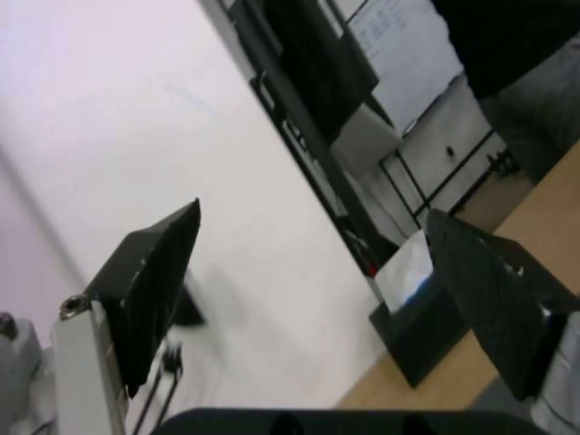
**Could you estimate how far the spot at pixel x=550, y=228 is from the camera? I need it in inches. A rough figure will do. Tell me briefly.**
Somewhere near 23 in.

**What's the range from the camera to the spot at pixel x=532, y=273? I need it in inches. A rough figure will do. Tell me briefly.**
It's 3 in away.

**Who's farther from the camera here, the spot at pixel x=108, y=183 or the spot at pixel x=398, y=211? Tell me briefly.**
That would be the spot at pixel x=398, y=211.

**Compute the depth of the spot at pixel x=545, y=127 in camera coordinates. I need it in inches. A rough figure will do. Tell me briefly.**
Around 39 in.

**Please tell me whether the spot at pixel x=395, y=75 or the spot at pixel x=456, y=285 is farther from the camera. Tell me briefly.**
The spot at pixel x=395, y=75 is further away.

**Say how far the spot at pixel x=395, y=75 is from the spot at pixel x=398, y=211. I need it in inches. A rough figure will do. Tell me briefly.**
37 in

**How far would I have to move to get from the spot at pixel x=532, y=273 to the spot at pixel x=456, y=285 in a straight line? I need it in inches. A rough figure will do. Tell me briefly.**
About 1 in.

